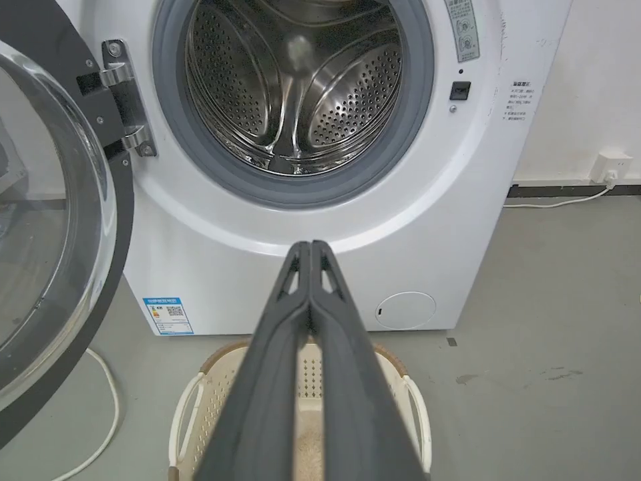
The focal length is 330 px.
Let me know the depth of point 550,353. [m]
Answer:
0.647 meters
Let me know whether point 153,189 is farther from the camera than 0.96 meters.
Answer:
No
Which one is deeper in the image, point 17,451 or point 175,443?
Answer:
Point 17,451
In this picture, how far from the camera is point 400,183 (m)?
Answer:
0.472 meters
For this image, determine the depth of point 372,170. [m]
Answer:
0.459 meters
